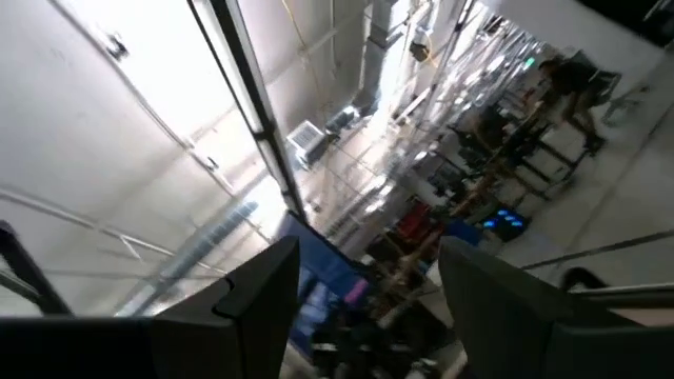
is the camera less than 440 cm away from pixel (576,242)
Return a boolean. true
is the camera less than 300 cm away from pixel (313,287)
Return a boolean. true
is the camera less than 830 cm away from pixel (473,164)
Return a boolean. true
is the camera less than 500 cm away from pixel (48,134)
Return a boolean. true
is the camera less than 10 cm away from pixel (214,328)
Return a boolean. true
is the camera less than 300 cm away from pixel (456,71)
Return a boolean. false
